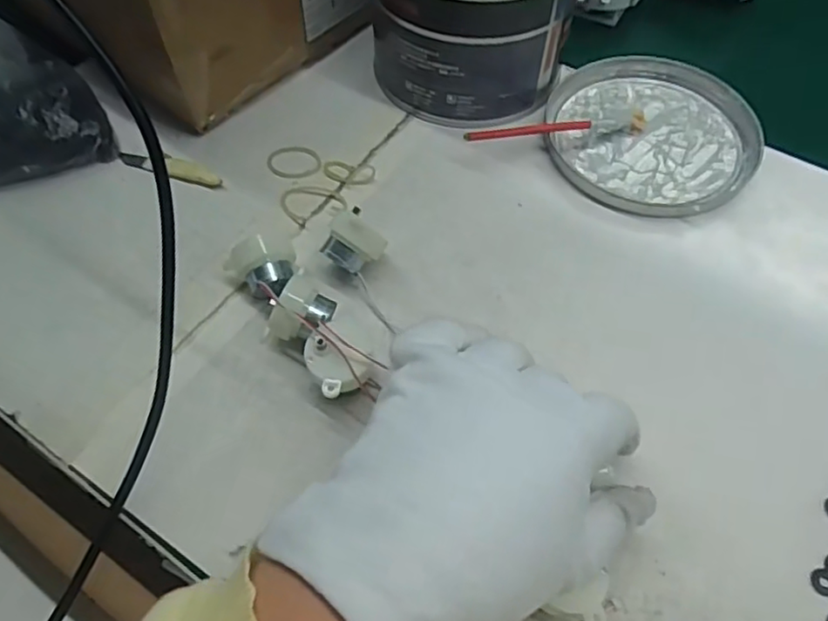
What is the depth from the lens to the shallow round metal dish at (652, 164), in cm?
40.0
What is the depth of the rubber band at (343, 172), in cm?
38.4
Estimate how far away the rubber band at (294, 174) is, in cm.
39.3
